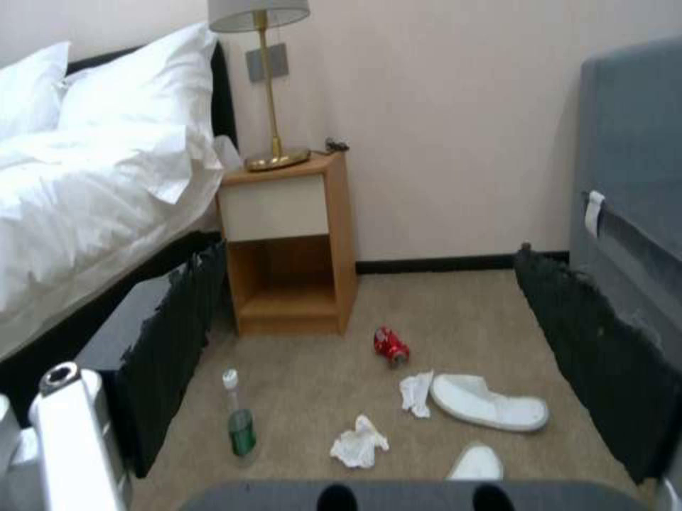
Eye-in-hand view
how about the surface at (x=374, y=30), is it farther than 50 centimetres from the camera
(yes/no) yes
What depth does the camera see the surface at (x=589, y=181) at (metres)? 1.114 metres
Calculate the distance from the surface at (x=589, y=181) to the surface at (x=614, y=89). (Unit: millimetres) 212 millimetres
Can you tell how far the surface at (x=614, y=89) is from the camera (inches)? 40.9 inches
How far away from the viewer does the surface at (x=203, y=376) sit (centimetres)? 110.5 centimetres
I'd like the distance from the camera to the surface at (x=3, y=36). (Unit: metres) 1.649 metres
